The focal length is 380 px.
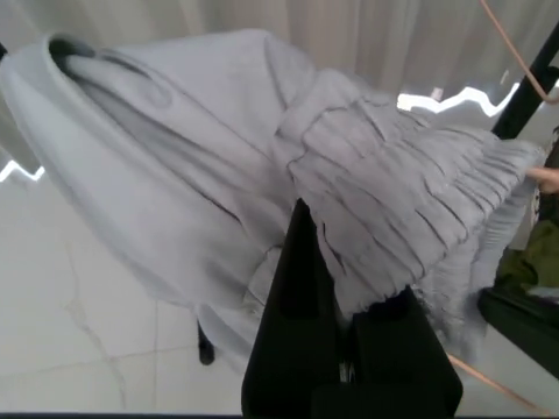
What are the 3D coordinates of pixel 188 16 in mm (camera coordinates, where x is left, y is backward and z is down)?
(251, -1048, -533)

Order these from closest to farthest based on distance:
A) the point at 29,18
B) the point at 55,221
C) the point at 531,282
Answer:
1. the point at 531,282
2. the point at 29,18
3. the point at 55,221

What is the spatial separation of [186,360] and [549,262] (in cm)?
95.5

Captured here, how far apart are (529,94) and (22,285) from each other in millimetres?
1482

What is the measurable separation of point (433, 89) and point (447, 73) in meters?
0.082

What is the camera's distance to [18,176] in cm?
147.0

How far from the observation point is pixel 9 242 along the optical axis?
4.404 ft

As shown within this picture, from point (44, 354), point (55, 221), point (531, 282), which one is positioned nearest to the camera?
point (531, 282)

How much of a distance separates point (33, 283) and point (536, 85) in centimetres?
146.0

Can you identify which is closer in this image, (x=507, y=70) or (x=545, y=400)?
(x=545, y=400)

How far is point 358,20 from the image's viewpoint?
3.549ft

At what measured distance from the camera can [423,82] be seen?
4.521ft

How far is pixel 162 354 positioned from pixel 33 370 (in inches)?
15.29

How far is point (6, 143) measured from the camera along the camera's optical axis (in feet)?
4.428

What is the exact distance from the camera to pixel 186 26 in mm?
1081

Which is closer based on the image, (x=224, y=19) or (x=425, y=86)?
(x=224, y=19)

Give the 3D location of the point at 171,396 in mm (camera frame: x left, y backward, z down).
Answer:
(303, -1072, 530)

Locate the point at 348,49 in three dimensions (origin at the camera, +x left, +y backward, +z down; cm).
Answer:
(-22.1, -118.4, -50.7)

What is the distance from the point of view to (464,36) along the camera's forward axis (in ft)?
3.929

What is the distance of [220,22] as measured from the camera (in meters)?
1.081

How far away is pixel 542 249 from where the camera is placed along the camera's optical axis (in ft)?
2.318

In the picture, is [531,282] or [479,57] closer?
[531,282]

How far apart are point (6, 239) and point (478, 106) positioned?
1.825 metres
